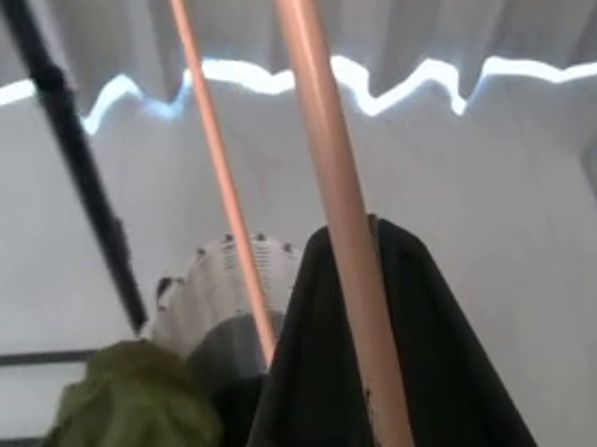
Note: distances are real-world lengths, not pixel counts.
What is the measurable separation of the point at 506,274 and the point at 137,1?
2.697 feet

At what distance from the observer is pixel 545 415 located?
1165 millimetres

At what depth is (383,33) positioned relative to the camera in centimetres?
134.7

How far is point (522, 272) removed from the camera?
4.311ft

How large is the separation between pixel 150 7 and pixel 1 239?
49.6 centimetres

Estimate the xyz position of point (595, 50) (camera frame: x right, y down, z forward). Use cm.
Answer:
(64.2, -37.2, 151.9)

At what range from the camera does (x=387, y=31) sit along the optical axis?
1339 mm

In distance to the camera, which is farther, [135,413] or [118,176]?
[118,176]

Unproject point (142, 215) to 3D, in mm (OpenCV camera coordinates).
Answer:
(-291, -14, 1308)

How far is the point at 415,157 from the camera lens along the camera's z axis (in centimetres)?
142.1

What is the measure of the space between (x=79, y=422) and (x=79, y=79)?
0.875 m

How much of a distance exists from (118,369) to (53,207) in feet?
2.442

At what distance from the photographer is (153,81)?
137.1cm

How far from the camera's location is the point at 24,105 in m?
1.423

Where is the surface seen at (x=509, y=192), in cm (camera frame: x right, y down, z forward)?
(42.2, -6.3, 140.3)

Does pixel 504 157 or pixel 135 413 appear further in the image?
pixel 504 157

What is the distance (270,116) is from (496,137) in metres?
0.470

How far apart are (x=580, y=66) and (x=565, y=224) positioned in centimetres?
39.5

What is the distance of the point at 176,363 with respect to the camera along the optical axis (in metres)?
0.701

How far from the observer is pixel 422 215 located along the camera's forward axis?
4.463 ft
